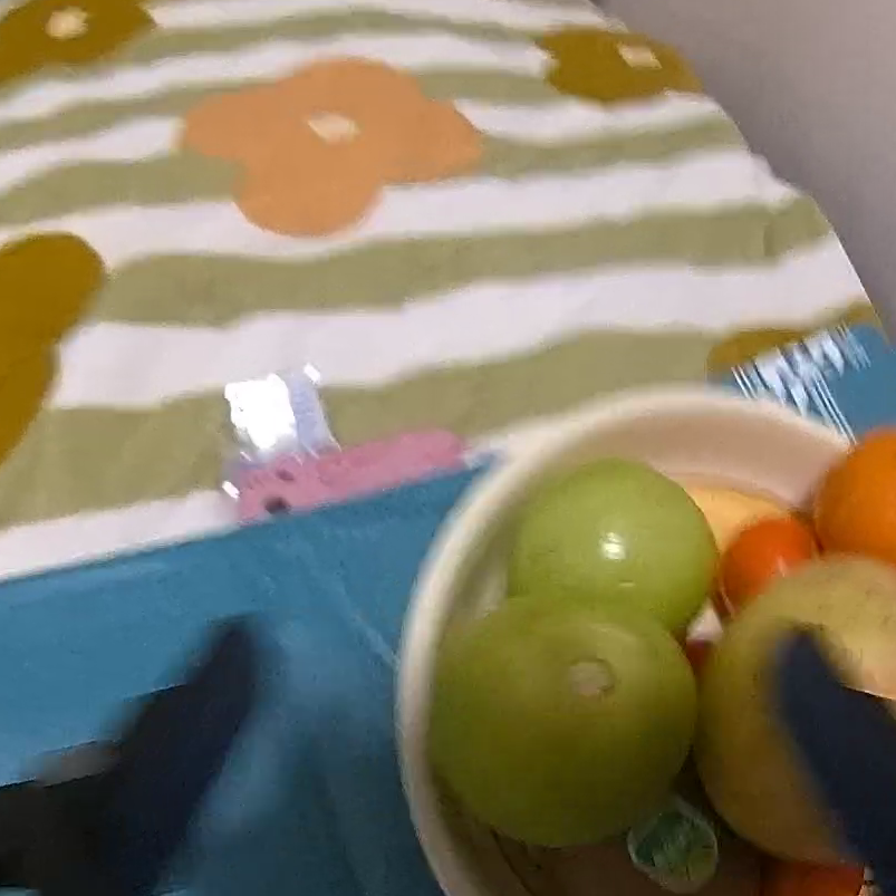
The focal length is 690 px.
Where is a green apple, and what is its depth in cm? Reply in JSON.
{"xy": [622, 533], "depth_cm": 16.1}
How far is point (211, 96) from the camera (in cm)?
58.2
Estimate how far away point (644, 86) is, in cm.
72.6
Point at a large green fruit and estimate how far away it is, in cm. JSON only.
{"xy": [566, 710], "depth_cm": 11.7}
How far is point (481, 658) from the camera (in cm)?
12.8
